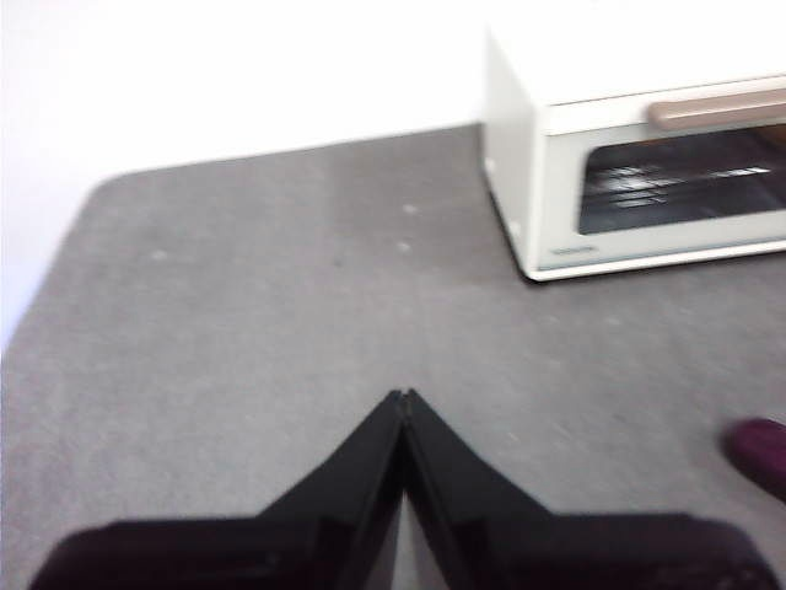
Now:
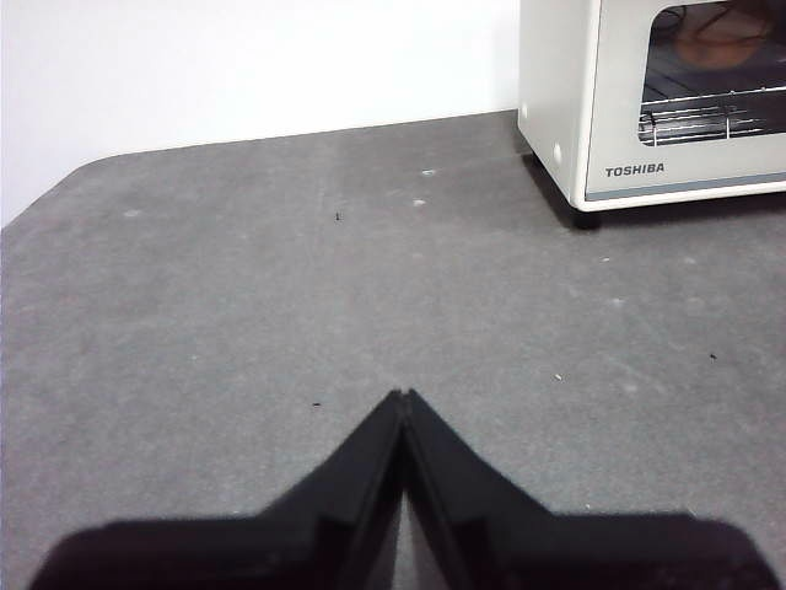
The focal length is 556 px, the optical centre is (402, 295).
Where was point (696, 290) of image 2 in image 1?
[614, 353]
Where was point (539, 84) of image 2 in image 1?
[503, 155]
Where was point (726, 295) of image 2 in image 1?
[634, 358]
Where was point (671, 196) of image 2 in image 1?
[602, 266]
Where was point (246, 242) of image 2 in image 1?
[263, 292]
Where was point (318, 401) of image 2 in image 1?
hidden
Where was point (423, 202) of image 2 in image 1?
[407, 246]
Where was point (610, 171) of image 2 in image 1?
[556, 252]
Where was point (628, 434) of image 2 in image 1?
[553, 484]
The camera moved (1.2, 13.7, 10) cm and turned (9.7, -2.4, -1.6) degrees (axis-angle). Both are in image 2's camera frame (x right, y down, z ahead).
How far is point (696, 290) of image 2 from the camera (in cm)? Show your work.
In image 1: (614, 353)
Lens distortion: small
Without the rotation = (614, 353) rotated by (-9.7, 2.4, 1.6) degrees = (646, 459)
Parallax in y = 459 - 290 = 169 px
Pixels from centre = 459 - 295 = 164 px
Depth = (focal length * move down - pixels from centre * move ahead) / parallax = (556 * 13.7 - 164 * 10) / 169 = (7617.2 - 1640) / 169 = 5977.2 / 169 = 35.4 cm
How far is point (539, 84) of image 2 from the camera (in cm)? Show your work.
In image 1: (503, 155)
Lens distortion: small
Without the rotation = (503, 155) rotated by (-9.7, 2.4, 1.6) degrees = (527, 254)
Parallax in y = 254 - 84 = 170 px
Pixels from centre = 254 - 295 = -41 px
Depth = (focal length * move down - pixels from centre * move ahead) / parallax = (556 * 13.7 - (-41) * 10) / 170 = (7617.2 - (-410)) / 170 = 8027.2 / 170 = 47.2 cm
